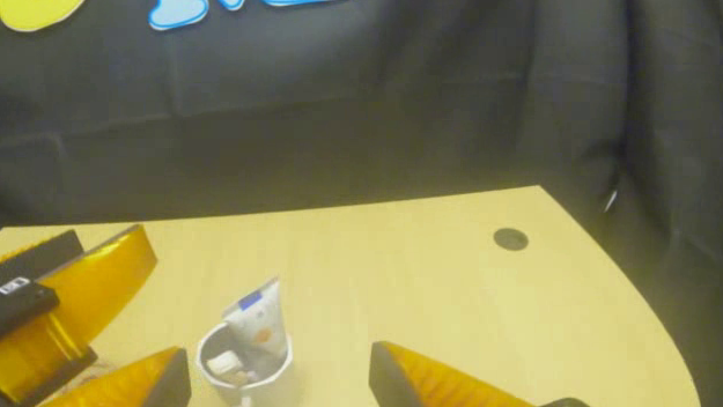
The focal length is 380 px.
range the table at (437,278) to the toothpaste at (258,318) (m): 0.28
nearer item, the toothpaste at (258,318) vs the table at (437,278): toothpaste
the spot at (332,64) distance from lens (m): 0.56
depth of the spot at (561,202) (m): 0.72
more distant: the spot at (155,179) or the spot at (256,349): spot at (155,179)
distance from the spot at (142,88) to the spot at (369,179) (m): 0.45
